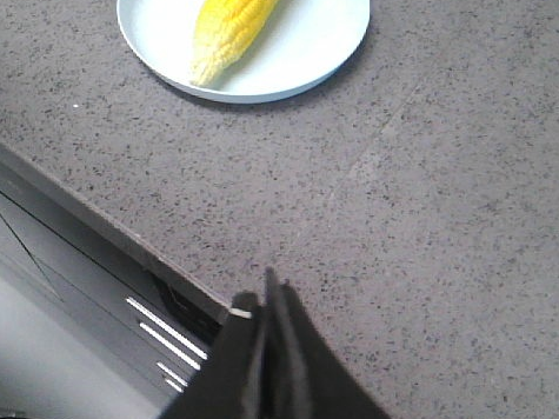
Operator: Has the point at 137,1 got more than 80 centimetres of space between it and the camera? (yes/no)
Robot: no
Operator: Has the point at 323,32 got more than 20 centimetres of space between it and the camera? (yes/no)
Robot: yes
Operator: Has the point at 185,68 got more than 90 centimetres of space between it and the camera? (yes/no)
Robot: no
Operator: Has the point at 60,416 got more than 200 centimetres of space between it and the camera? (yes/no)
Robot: no
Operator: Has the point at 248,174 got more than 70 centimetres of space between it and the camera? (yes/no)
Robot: no
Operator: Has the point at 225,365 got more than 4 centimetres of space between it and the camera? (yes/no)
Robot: yes
